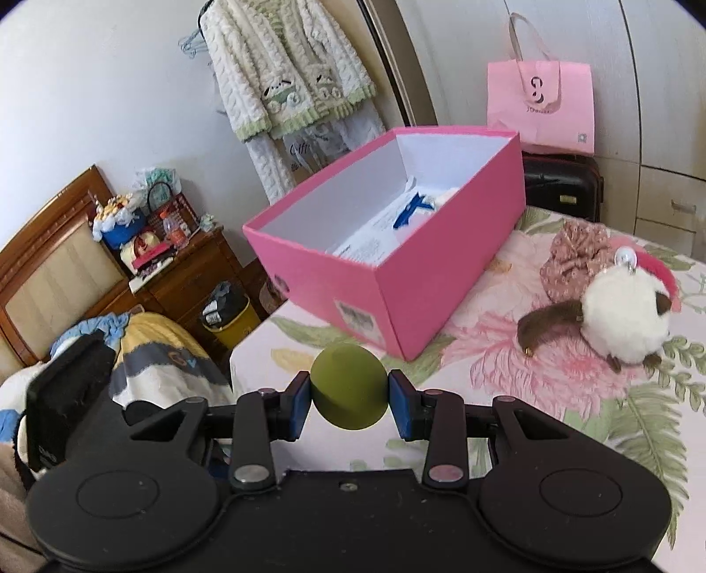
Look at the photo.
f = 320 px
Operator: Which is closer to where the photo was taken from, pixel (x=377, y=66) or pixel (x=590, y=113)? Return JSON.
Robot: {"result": "pixel (x=590, y=113)"}
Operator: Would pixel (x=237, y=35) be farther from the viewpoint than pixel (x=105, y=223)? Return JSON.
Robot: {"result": false}
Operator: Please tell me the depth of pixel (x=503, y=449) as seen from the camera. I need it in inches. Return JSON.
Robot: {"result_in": 2.6}
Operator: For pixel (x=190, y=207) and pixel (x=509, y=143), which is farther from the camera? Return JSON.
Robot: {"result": "pixel (x=190, y=207)"}
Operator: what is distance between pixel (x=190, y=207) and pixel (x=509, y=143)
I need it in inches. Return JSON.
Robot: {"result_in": 54.8}
